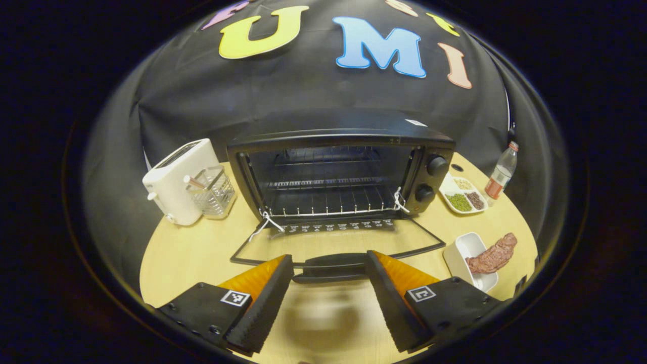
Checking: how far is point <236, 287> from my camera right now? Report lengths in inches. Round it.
3
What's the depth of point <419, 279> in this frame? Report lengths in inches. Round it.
3
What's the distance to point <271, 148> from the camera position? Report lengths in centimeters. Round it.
19
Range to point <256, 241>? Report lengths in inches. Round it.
11
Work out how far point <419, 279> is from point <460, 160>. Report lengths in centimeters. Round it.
67
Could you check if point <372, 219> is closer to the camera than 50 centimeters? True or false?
True
